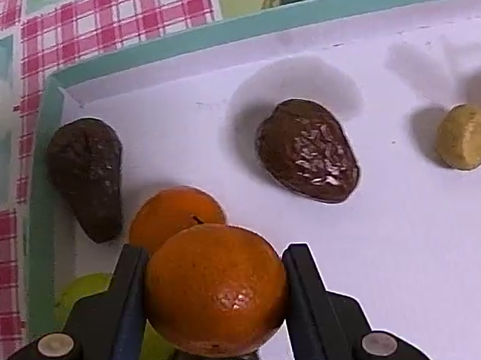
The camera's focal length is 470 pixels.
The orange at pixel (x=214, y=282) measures 0.035 m across.
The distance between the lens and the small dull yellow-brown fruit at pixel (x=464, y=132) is 0.165 m.
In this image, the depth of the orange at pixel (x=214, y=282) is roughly 0.106 m.
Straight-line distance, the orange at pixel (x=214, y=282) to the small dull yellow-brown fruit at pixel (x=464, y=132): 0.121 m.
